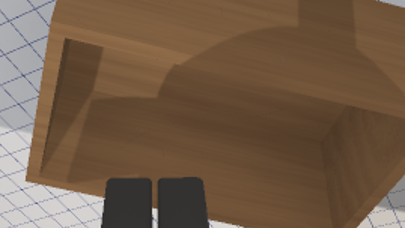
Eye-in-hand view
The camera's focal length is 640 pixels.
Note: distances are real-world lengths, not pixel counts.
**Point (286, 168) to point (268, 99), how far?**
Just about 2.6 centimetres.

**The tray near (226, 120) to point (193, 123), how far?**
Just about 1.4 centimetres.

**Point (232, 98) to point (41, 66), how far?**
Just about 7.1 centimetres.

